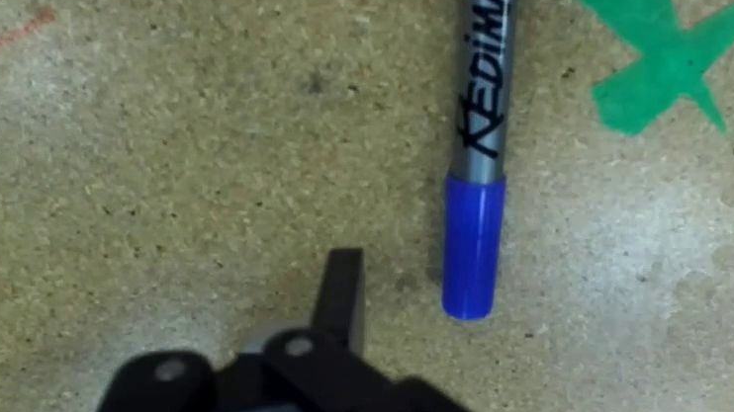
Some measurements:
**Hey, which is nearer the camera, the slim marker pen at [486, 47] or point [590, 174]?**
The slim marker pen at [486, 47].

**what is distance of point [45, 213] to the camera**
22.3 cm.

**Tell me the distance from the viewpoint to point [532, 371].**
24.2 cm.

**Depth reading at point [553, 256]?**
22.4 cm.

